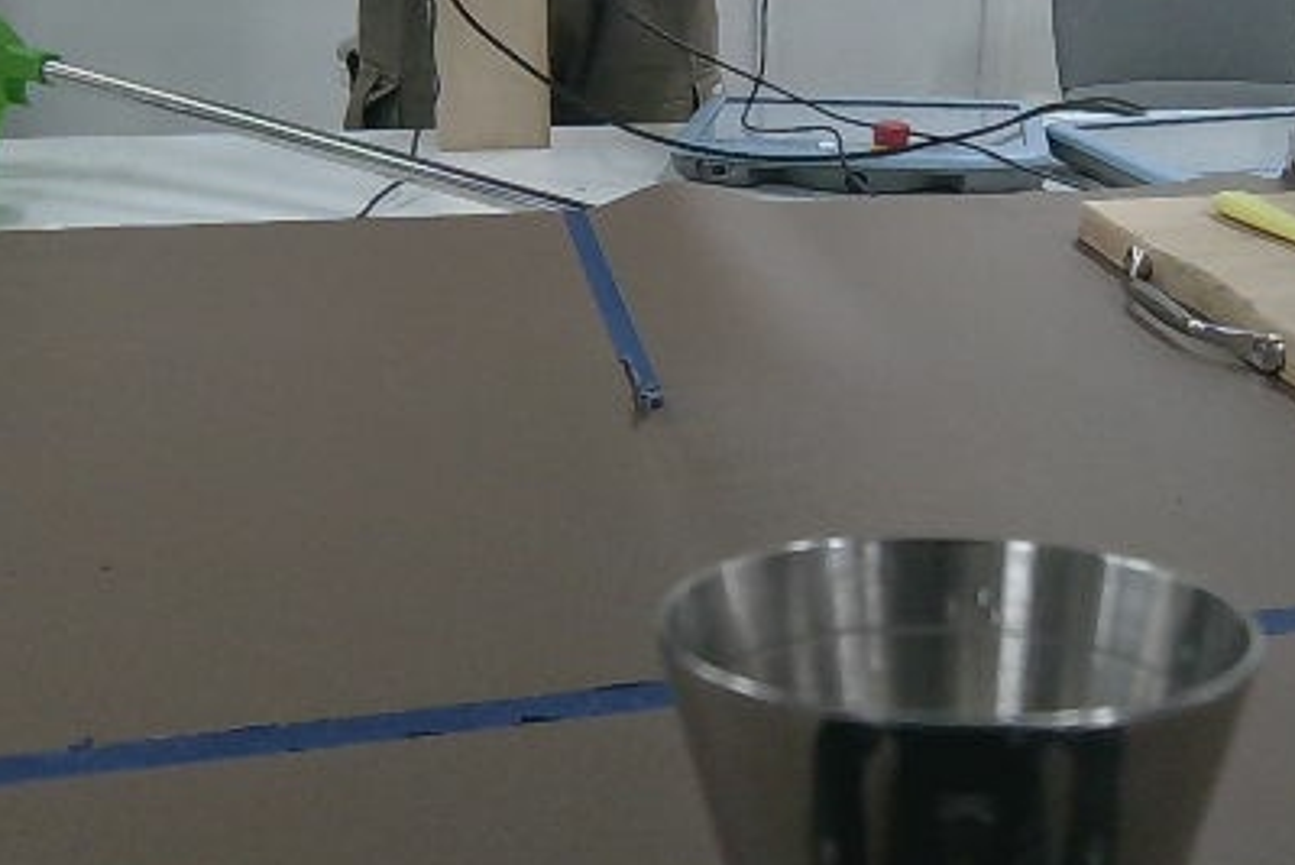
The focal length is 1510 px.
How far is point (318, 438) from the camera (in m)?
0.446
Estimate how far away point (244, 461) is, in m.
0.428
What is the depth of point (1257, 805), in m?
0.292
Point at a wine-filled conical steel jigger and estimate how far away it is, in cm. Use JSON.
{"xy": [959, 740], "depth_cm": 16.1}
